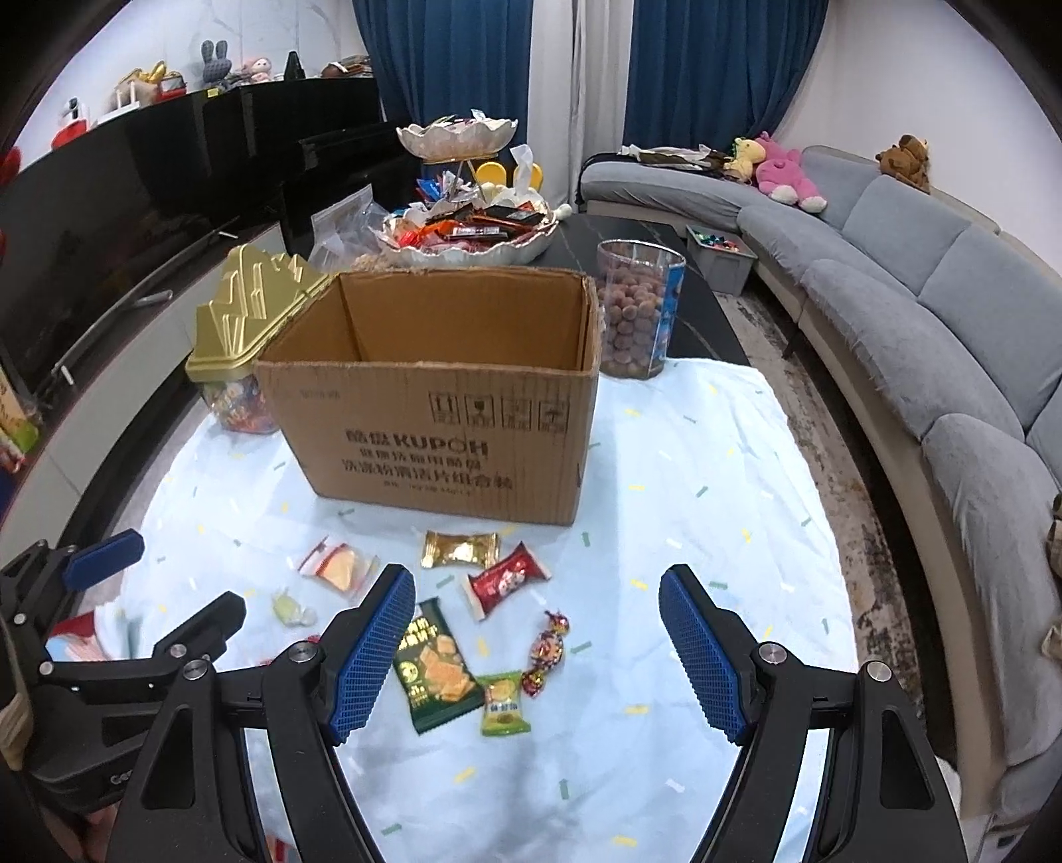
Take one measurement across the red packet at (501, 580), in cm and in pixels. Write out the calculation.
Actual size ≈ 5.8 cm
Edges: (469, 601), (537, 559)
Size in the image = sqrt((537 - 469)^2 + (601 - 559)^2) = 80 px
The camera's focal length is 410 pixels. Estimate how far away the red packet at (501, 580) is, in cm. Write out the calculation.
Depth = focal length * actual size / size in the image = 410 * 5.8 / 80 = 29.7 cm
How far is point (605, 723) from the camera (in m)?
0.22
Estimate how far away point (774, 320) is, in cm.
143.8
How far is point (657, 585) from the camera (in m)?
0.29
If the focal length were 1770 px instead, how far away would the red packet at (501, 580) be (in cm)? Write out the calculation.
Depth = focal length * actual size / size in the image = 1770 * 5.8 / 80 = 128.3 cm
